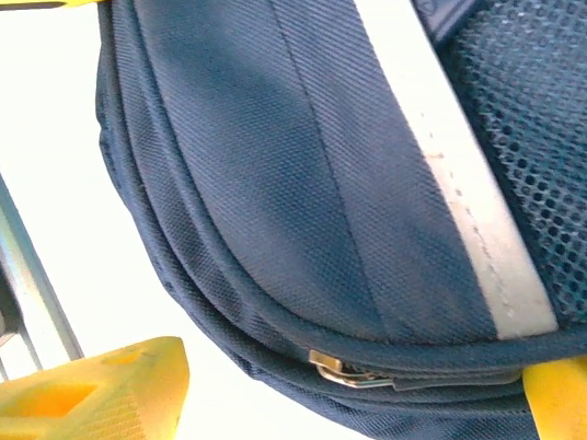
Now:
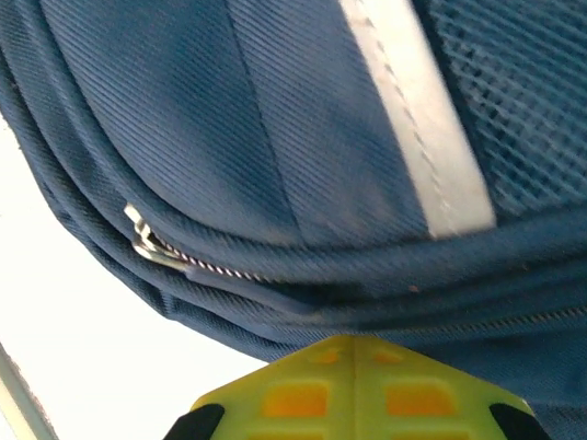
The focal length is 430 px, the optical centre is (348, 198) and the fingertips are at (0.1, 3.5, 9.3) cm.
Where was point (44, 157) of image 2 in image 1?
[160, 244]
